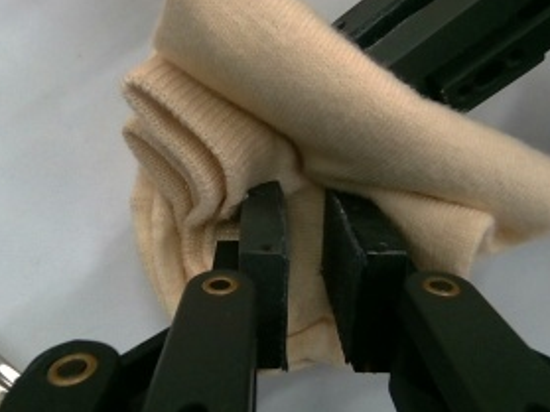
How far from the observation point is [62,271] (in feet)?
0.330

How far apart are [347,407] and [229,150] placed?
7.0 centimetres

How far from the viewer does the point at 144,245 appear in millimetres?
104

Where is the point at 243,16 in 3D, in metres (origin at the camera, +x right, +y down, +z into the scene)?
(-0.005, -0.031, 0.071)

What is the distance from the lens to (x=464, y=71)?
76mm

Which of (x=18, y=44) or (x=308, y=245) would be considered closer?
(x=308, y=245)

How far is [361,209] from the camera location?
0.080 meters

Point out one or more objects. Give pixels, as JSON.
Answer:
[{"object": "sock", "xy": [355, 146]}]

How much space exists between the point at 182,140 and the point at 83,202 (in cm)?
4.6

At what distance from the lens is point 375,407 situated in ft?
0.348

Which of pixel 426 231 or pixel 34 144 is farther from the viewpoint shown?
pixel 34 144

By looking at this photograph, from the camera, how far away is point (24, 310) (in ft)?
0.311

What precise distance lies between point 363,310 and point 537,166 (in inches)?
1.32

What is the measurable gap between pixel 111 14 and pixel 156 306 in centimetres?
9.8

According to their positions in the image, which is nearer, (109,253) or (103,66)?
(109,253)

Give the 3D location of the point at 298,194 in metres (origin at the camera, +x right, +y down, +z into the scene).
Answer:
(0.005, -0.003, 0.094)

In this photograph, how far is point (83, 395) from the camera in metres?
0.046

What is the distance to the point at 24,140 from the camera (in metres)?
0.112
